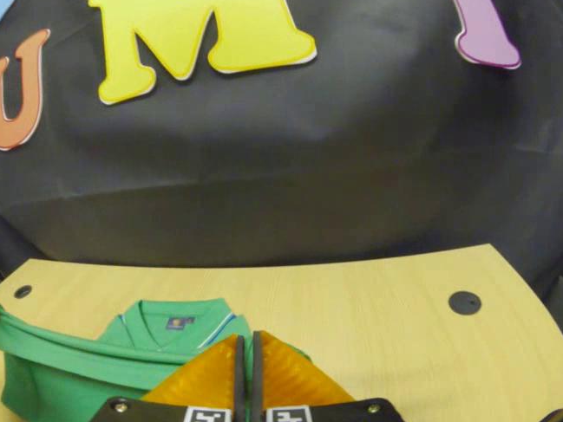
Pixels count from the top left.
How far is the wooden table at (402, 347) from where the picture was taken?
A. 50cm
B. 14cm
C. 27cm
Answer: C
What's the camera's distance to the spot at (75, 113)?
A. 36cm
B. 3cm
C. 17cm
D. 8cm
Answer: A
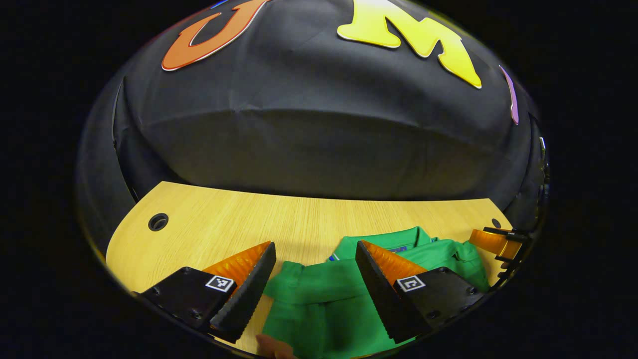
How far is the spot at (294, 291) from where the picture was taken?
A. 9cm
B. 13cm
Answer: B
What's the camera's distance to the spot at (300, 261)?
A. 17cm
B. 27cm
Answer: A
